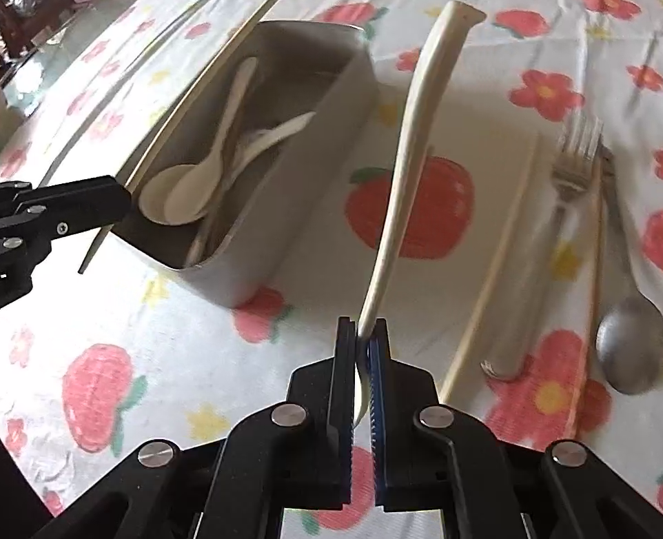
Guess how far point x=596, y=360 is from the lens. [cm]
The camera is 18.5 cm from point x=596, y=360.

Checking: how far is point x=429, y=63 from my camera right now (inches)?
Point x=429, y=63 sits about 2.8 in away.

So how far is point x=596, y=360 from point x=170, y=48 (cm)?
Approximately 51.8 cm.

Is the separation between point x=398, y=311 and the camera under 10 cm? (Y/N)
N.

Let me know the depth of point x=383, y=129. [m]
0.287 m from the camera.

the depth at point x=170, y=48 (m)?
Estimated at 0.434 m.

